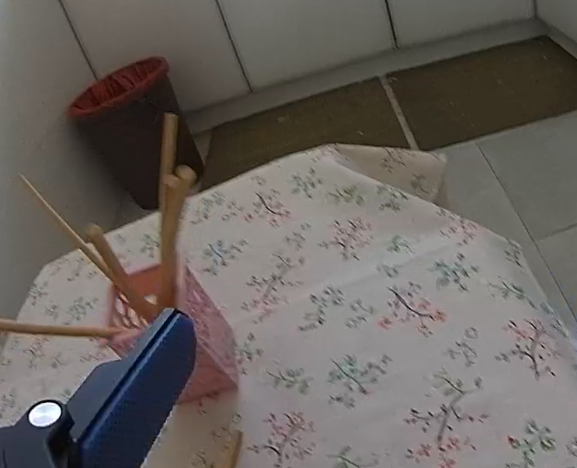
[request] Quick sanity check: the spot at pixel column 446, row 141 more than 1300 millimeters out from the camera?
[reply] no
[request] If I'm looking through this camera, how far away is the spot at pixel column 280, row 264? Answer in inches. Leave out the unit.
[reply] 19.4
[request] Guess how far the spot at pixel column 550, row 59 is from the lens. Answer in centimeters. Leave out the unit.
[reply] 105.3
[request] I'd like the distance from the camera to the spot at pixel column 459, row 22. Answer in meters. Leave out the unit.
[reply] 1.121
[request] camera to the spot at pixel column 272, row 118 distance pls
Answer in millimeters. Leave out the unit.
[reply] 1282
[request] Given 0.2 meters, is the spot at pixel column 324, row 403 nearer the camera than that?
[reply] no
